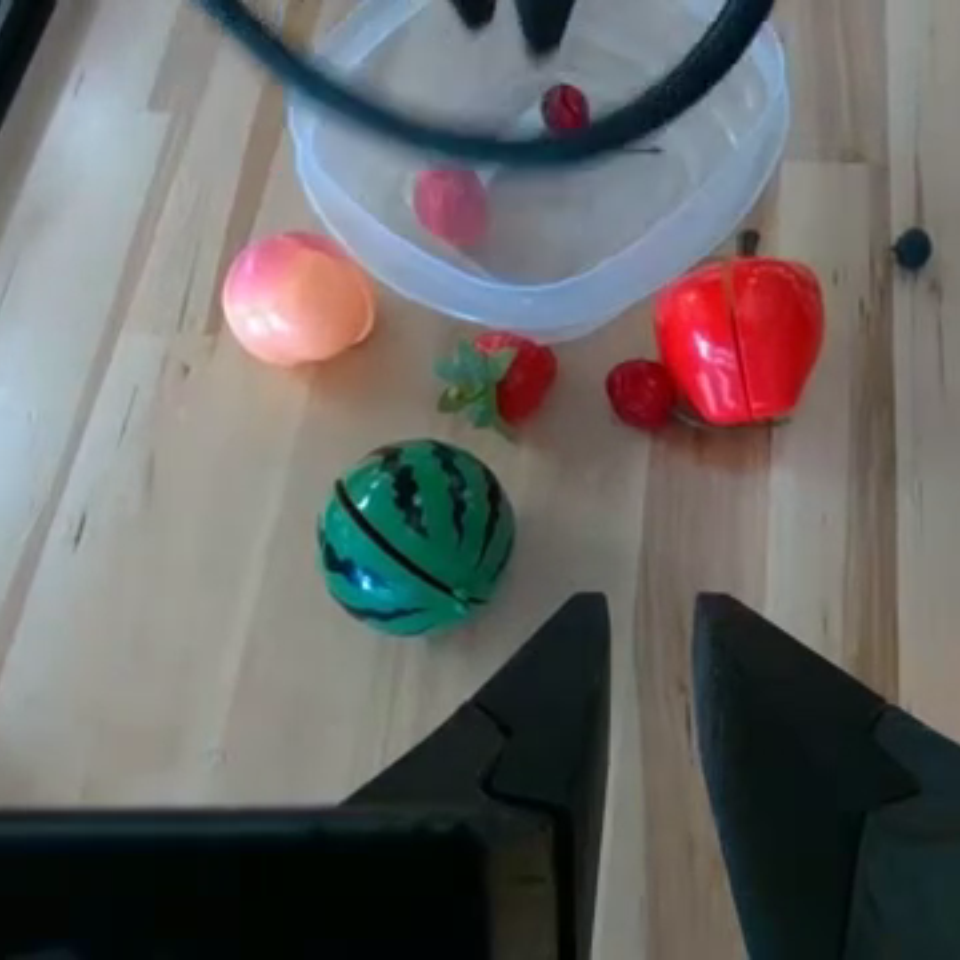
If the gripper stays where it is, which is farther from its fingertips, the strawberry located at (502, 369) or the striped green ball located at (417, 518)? the strawberry
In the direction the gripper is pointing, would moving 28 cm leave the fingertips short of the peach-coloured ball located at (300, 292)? no
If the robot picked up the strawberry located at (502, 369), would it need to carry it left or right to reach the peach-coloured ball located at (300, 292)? left
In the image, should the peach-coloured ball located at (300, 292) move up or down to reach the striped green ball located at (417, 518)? down
